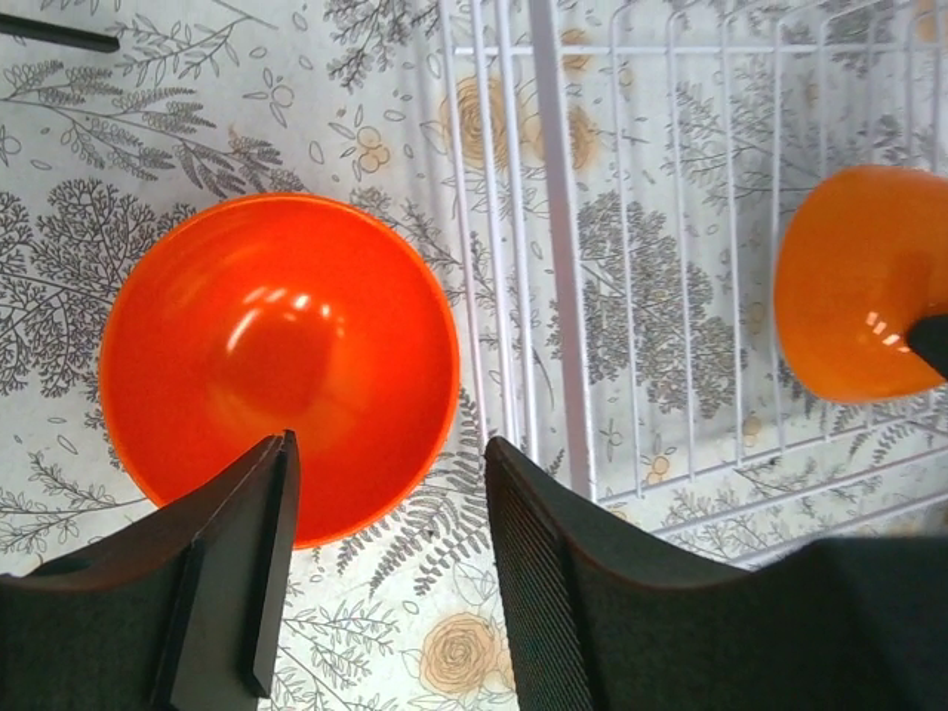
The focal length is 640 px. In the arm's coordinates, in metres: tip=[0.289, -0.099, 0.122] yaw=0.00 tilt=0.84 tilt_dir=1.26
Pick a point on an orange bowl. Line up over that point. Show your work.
Orange bowl: pixel (282, 326)
Spot straight below the gripper: (306, 390)
Error right in the image ≈ -0.009 m
Error up in the image ≈ 0.024 m
Image right, in the arm's axes = (cos(yaw), sin(yaw)) = (cos(0.00), sin(0.00)) = (1.000, 0.000)
Image up, in the arm's axes = (-sin(yaw), cos(yaw)) = (0.000, 1.000)
Move = error right × image right + error up × image up = -0.009 × (1.000, 0.000) + 0.024 × (0.000, 1.000) = (-0.009, 0.024) m
Target = tip + move = (0.289, -0.099) + (-0.009, 0.024) = (0.280, -0.075) m
Distance to move = √((-0.009)² + 0.024²) = 0.026 m
Already lined up (within 0.02 m)? 0.026 ≥ 0.02, so no
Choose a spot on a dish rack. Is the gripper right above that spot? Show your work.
Dish rack: pixel (683, 119)
Spot straight below the gripper: (306, 390)
Error right in the image ≈ 0.185 m
Error up in the image ≈ 0.122 m
Image right, in the arm's axes = (cos(yaw), sin(yaw)) = (cos(0.00), sin(0.00)) = (1.000, 0.000)
Image up, in the arm's axes = (-sin(yaw), cos(yaw)) = (0.000, 1.000)
Move = error right × image right + error up × image up = 0.185 × (1.000, 0.000) + 0.122 × (0.000, 1.000) = (0.185, 0.122) m
Target = tip + move = (0.289, -0.099) + (0.185, 0.122) = (0.474, 0.023) m
Distance to move = √(0.185² + 0.122²) = 0.222 m
Lined up (within 0.02 m)? 0.222 ≥ 0.02, so no
